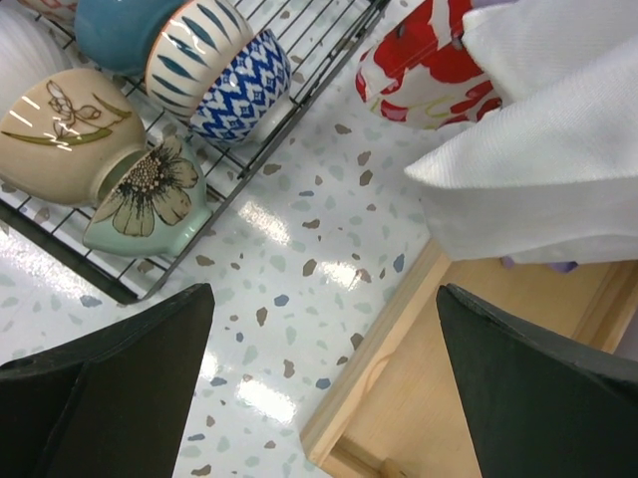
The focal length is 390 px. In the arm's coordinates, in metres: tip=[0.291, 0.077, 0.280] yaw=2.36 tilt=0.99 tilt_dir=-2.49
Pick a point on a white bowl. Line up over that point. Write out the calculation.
White bowl: at (206, 32)
Where the gripper would land: (275, 287)
Gap right in the picture: about -0.064 m
Gap up in the picture: about 0.198 m
Picture right, in the arm's axes = (cos(yaw), sin(yaw)) = (cos(2.36), sin(2.36)) = (-0.710, 0.704)
Picture up, in the arm's axes = (-sin(yaw), cos(yaw)) = (-0.704, -0.710)
Move = gap right * picture right + gap up * picture up = -0.064 * (-0.710, 0.704) + 0.198 * (-0.704, -0.710) = (-0.094, -0.186) m
Goal = tip + move = (0.291, 0.077) + (-0.094, -0.186) = (0.197, -0.109) m
Length of the move = sqrt((-0.094)^2 + (-0.186)^2) = 0.208 m
Lined up to begin with (within 0.02 m)? 0.208 >= 0.02, so no
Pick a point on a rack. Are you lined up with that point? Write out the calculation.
Rack: at (320, 32)
Where the gripper would land: (275, 287)
Gap right in the picture: about 0.046 m
Gap up in the picture: about 0.288 m
Picture right, in the arm's axes = (cos(yaw), sin(yaw)) = (cos(2.36), sin(2.36)) = (-0.710, 0.704)
Picture up, in the arm's axes = (-sin(yaw), cos(yaw)) = (-0.704, -0.710)
Move = gap right * picture right + gap up * picture up = 0.046 * (-0.710, 0.704) + 0.288 * (-0.704, -0.710) = (-0.235, -0.172) m
Goal = tip + move = (0.291, 0.077) + (-0.235, -0.172) = (0.056, -0.095) m
Length of the move = sqrt((-0.235)^2 + (-0.172)^2) = 0.291 m
Lined up (within 0.02 m)? 0.291 >= 0.02, so no
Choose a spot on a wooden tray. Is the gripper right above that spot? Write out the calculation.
Wooden tray: at (391, 418)
Where the gripper would land: (275, 287)
Gap right in the picture: about 0.127 m
Gap up in the picture: about -0.143 m
Picture right, in the arm's axes = (cos(yaw), sin(yaw)) = (cos(2.36), sin(2.36)) = (-0.710, 0.704)
Picture up, in the arm's axes = (-sin(yaw), cos(yaw)) = (-0.704, -0.710)
Move = gap right * picture right + gap up * picture up = 0.127 * (-0.710, 0.704) + (-0.143) * (-0.704, -0.710) = (0.011, 0.191) m
Goal = tip + move = (0.291, 0.077) + (0.011, 0.191) = (0.302, 0.268) m
Length of the move = sqrt(0.011^2 + 0.191^2) = 0.191 m
Lined up (within 0.02 m)? 0.191 >= 0.02, so no
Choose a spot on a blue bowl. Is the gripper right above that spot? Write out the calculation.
Blue bowl: at (240, 110)
Where the gripper would land: (275, 287)
Gap right in the picture: about -0.037 m
Gap up in the picture: about 0.144 m
Picture right, in the arm's axes = (cos(yaw), sin(yaw)) = (cos(2.36), sin(2.36)) = (-0.710, 0.704)
Picture up, in the arm's axes = (-sin(yaw), cos(yaw)) = (-0.704, -0.710)
Move = gap right * picture right + gap up * picture up = -0.037 * (-0.710, 0.704) + 0.144 * (-0.704, -0.710) = (-0.075, -0.128) m
Goal = tip + move = (0.291, 0.077) + (-0.075, -0.128) = (0.216, -0.051) m
Length of the move = sqrt((-0.075)^2 + (-0.128)^2) = 0.148 m
Lined up (within 0.02 m)? 0.148 >= 0.02, so no
